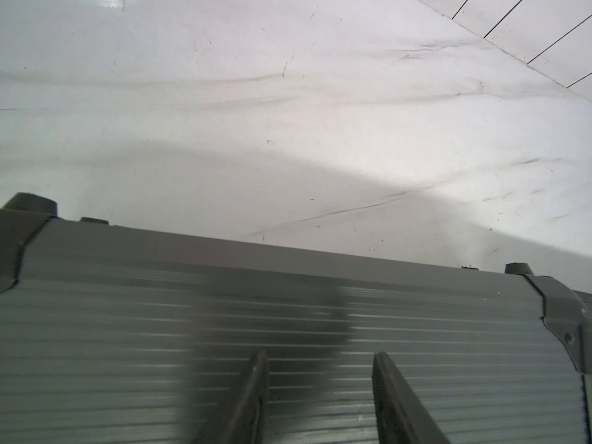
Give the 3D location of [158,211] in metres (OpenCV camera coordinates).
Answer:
(-0.104, -0.007, 0.191)

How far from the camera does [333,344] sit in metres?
0.116

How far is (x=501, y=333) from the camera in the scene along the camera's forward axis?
133 millimetres

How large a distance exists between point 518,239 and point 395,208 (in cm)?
15.8

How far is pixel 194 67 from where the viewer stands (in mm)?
211

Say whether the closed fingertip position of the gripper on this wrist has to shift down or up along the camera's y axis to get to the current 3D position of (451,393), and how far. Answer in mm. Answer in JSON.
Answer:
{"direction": "down", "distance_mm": 32}

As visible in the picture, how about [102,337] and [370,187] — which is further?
[370,187]

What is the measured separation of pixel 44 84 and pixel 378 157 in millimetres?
268

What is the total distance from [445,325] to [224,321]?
0.365ft

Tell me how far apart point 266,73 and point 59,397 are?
236 mm

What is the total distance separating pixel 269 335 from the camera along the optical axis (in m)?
0.111

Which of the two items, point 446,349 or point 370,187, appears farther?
point 370,187

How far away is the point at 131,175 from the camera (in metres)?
0.190

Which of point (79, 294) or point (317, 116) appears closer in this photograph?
point (79, 294)

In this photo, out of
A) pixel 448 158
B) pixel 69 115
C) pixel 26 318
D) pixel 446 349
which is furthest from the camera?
pixel 448 158

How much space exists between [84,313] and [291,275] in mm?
81

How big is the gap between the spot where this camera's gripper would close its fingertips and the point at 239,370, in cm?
3.2

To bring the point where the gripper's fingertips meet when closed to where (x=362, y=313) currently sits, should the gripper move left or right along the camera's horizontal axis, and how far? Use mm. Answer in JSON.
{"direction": "right", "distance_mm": 29}

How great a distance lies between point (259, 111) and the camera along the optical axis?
219 millimetres

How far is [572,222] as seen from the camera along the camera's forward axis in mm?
291

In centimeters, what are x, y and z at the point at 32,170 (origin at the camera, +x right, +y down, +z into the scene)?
(-18.0, -3.3, 17.6)

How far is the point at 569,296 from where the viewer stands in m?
0.144

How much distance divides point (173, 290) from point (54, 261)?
1.70 inches

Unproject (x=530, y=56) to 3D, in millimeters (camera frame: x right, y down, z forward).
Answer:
(319, -211, 325)

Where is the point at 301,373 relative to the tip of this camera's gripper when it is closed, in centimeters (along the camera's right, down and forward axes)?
(-0.1, 1.3, 1.7)

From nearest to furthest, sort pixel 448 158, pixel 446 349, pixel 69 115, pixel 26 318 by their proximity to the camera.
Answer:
pixel 26 318
pixel 446 349
pixel 69 115
pixel 448 158

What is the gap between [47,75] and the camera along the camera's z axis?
7.25 inches
